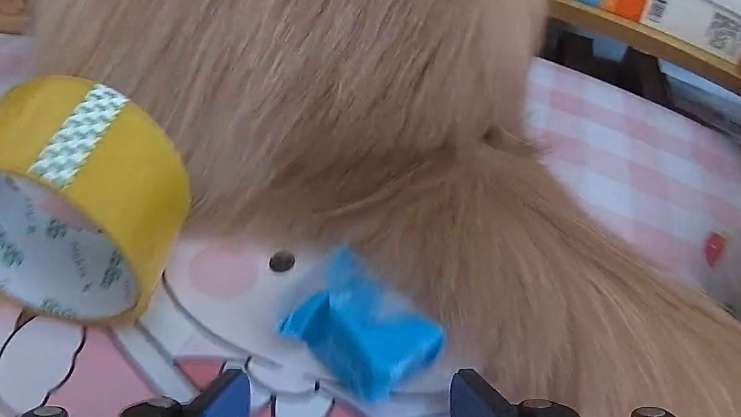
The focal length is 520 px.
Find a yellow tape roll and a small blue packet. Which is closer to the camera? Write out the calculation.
Yellow tape roll: pixel (66, 196), depth ≈ 12.1 cm
Small blue packet: pixel (362, 332), depth ≈ 15.3 cm
Depths: 12.1 < 15.3
Closer to the camera: yellow tape roll
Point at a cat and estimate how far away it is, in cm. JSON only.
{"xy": [283, 1], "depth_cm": 14.5}
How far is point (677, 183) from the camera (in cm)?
25.2
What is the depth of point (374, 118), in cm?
17.9
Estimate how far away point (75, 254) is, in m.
0.187
